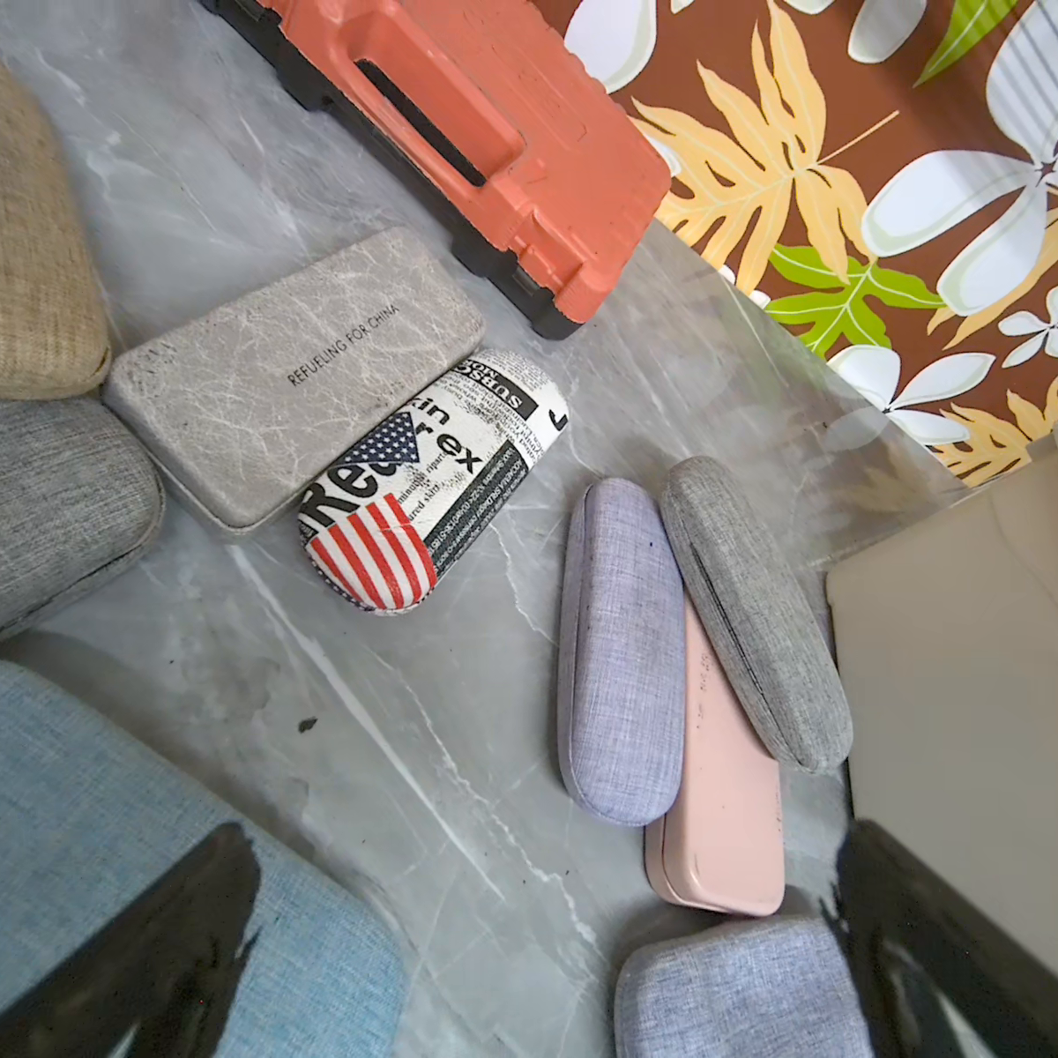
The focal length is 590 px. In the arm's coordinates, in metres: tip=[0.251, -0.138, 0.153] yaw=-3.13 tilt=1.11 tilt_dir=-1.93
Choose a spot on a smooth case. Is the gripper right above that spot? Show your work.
Smooth case: pixel (621, 604)
Spot straight below the gripper: (321, 871)
Gap right in the picture ≈ 0.119 m
Gap up in the picture ≈ 0.104 m
Picture right, in the arm's axes = (cos(yaw), sin(yaw)) = (cos(-3.13), sin(-3.13)) = (-1.000, -0.012)
Picture up, in the arm's axes = (-sin(yaw), cos(yaw)) = (0.012, -1.000)
Move = gap right × picture right + gap up × picture up = 0.119 × (-1.000, -0.012) + 0.104 × (0.012, -1.000) = (-0.118, -0.105) m
Goal = tip + move = (0.251, -0.138) + (-0.118, -0.105) = (0.133, -0.243) m
Length of the move = √((-0.118)² + (-0.105)²) = 0.158 m
Lined up (within 0.02 m)? 0.158 ≥ 0.02, so no
